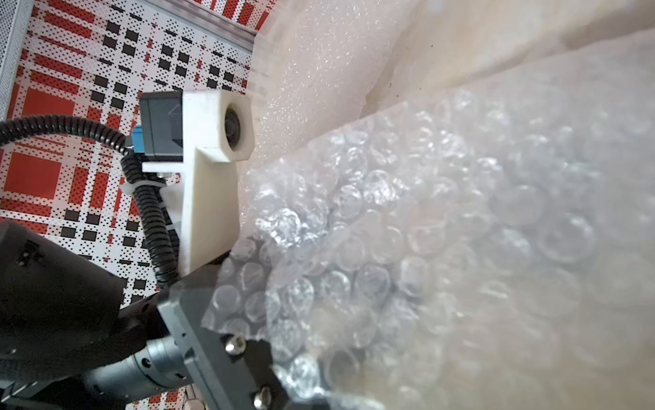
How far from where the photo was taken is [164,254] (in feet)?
0.48

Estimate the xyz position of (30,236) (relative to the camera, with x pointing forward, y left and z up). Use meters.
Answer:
(0.145, 0.138, -0.014)

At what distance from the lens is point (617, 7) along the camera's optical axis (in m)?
0.13

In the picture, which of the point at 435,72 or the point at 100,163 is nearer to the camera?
the point at 435,72

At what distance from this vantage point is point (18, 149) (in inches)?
22.91

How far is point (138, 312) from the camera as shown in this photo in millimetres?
178

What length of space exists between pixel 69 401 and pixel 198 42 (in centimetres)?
75.5

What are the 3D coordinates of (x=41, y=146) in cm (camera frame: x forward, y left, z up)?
(60.0, 53.6, 9.9)

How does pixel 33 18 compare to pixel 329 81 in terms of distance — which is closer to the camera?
pixel 329 81

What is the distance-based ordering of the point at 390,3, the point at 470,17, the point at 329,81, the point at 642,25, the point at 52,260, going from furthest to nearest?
the point at 329,81 → the point at 390,3 → the point at 470,17 → the point at 52,260 → the point at 642,25

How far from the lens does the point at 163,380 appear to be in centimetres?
17.5

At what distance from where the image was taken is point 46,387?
173 millimetres

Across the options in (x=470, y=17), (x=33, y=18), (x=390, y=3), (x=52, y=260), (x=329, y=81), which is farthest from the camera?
(x=33, y=18)

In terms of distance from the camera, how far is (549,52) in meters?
0.15

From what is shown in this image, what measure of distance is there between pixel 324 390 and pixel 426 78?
0.626ft

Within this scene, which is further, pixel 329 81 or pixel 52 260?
pixel 329 81

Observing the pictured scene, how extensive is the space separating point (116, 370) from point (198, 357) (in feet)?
0.36

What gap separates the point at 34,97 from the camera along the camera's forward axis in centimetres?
60.4

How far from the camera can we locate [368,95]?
0.27 m

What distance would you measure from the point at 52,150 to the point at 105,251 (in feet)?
0.65

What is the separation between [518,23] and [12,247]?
25.4 centimetres

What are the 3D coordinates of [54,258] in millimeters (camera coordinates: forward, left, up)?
(151, 132, -24)

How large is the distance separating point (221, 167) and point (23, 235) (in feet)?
0.30
